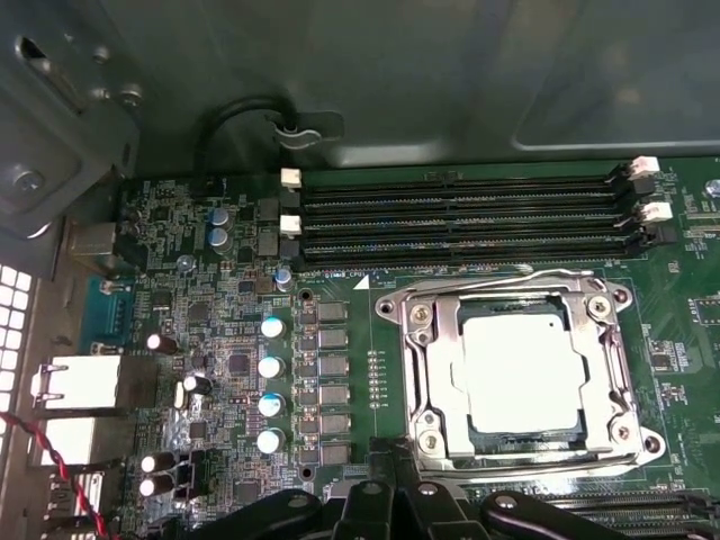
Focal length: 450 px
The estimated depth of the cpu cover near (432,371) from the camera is 0.16 metres.
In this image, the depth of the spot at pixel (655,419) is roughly 0.16 metres.
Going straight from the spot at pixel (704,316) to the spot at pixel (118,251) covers 0.23 metres.
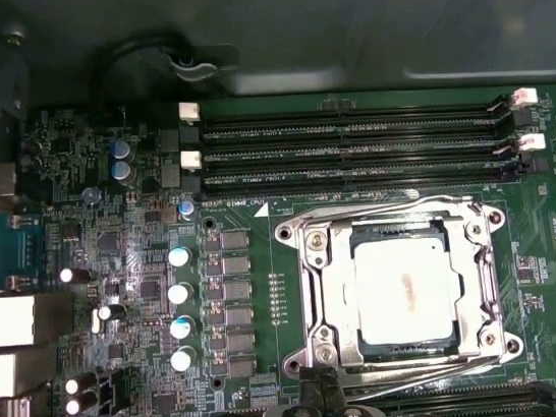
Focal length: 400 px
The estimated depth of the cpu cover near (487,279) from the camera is 0.17 metres.
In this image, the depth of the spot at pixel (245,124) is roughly 0.18 metres.
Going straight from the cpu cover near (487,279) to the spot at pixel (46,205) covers 0.19 metres.
